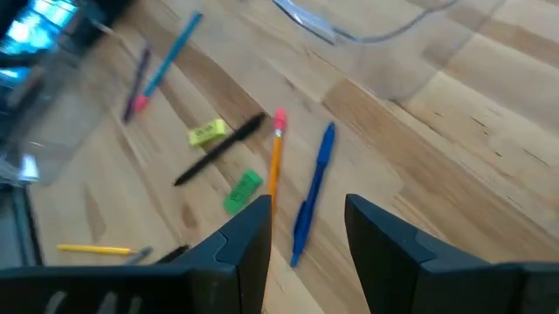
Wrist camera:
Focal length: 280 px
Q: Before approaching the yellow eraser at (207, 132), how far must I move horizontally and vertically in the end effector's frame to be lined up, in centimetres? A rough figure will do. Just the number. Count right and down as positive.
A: -11, 4
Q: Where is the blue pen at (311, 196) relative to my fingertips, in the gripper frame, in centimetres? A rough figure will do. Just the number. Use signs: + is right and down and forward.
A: 1, 7, 14
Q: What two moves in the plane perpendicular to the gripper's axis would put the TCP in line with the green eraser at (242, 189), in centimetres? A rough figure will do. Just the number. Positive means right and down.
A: -6, 8
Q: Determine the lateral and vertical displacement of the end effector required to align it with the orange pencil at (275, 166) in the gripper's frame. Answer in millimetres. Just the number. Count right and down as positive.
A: -21, 56
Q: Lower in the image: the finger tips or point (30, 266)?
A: point (30, 266)
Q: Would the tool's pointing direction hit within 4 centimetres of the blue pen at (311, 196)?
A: no
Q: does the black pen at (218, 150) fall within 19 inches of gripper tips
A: yes
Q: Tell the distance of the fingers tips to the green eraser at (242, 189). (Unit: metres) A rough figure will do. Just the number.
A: 0.20
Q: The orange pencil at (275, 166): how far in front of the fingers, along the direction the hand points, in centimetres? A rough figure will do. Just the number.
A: 18
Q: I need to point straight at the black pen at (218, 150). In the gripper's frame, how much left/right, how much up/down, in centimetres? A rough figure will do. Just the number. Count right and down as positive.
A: -9, 5
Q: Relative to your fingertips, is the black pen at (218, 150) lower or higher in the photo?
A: higher
